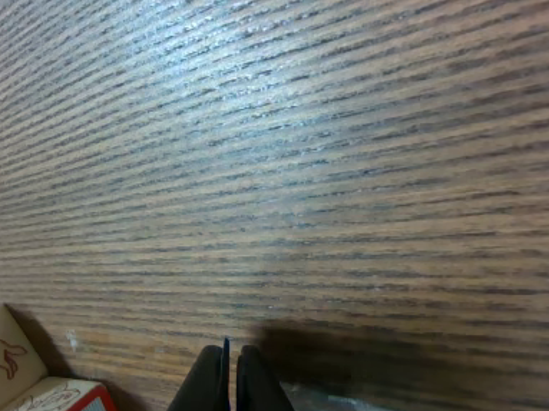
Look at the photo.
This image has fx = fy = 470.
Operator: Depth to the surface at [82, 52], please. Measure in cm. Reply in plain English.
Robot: The surface at [82, 52] sits about 9.4 centimetres away.
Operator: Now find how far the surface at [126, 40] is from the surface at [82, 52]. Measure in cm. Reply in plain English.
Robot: ~1.4 centimetres
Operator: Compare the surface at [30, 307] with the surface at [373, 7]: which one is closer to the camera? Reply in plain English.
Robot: Looks like the surface at [373, 7].
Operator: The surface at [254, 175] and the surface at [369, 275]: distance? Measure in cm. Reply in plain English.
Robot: Around 2.6 centimetres, point to point.
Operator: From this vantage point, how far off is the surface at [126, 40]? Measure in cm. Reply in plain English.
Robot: The surface at [126, 40] sits about 8.7 centimetres away.
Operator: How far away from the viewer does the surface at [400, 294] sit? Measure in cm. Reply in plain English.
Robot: Roughly 7.8 centimetres.
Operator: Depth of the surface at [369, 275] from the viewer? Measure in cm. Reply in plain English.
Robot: 8.0 centimetres or so.
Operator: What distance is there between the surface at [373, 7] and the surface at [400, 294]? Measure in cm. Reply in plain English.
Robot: 4.4 centimetres or so.
